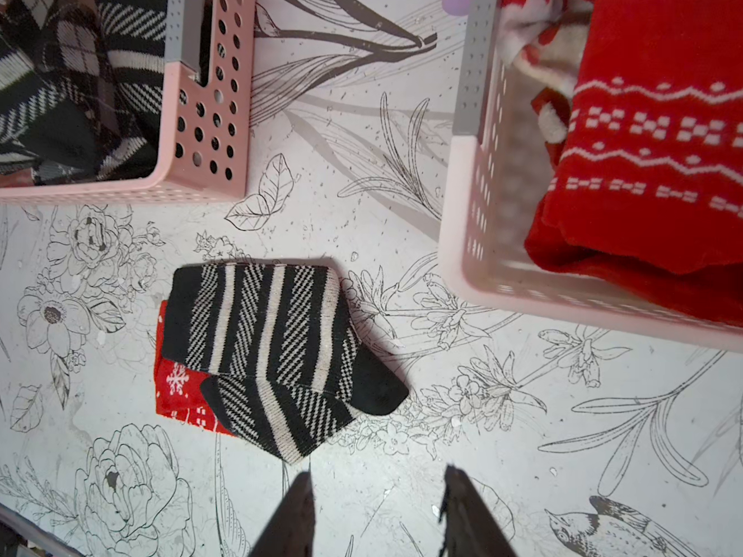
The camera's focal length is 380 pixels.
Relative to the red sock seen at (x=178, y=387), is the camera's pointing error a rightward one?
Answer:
yes
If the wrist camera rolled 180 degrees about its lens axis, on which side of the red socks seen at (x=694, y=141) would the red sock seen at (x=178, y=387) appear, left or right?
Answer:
right
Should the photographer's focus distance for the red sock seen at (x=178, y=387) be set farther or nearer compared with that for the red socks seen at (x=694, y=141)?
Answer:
farther
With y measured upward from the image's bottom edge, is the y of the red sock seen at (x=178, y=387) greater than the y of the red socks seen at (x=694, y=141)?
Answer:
no
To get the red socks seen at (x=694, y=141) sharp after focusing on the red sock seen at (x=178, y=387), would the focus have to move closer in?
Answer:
yes
